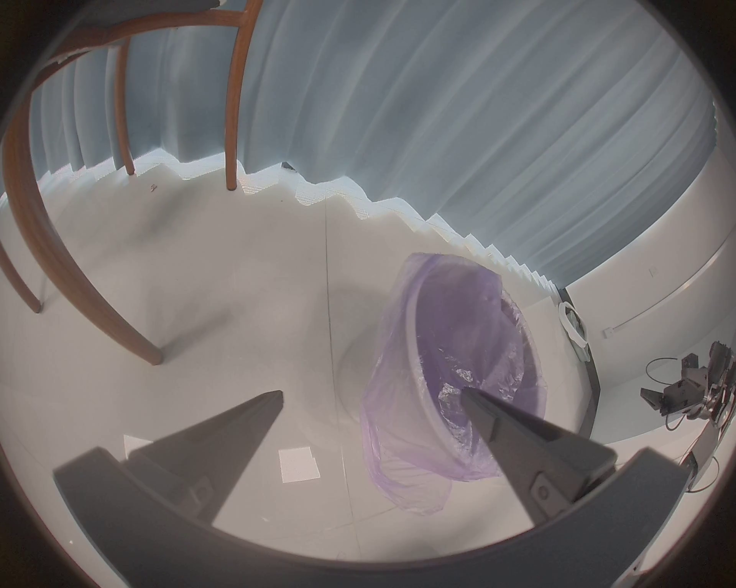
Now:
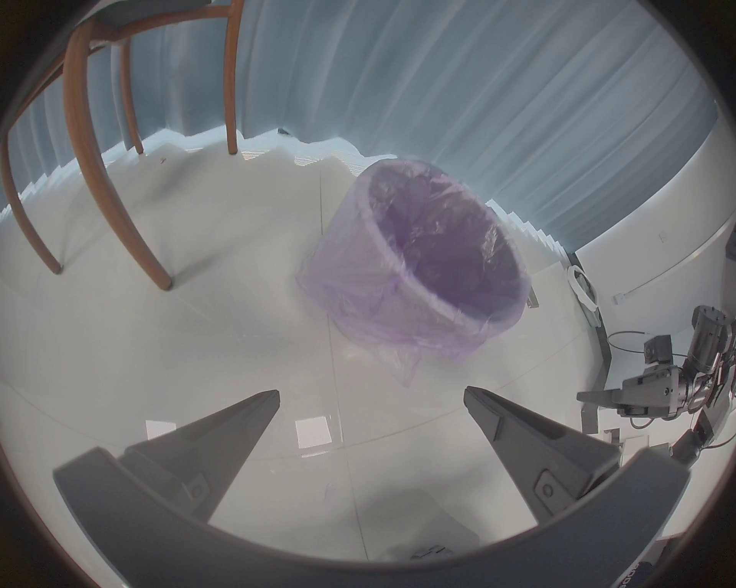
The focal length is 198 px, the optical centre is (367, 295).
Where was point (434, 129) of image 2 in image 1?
[446, 177]
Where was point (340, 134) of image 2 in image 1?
[348, 174]
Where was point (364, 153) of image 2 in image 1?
[371, 197]
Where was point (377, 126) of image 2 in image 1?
[390, 171]
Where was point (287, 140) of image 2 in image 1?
[291, 175]
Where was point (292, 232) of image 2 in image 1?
[296, 296]
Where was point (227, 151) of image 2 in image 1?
[225, 186]
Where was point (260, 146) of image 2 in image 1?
[261, 181]
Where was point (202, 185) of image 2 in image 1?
[194, 227]
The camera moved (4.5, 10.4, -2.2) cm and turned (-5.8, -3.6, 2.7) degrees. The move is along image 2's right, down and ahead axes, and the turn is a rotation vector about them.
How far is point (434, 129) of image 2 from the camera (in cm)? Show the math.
Same point in image 1: (446, 177)
Lens distortion: too large to triangulate
Depth ≈ 52.3 cm
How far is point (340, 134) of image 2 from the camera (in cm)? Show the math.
Same point in image 1: (348, 174)
Lens distortion: too large to triangulate
Depth ≈ 55.5 cm
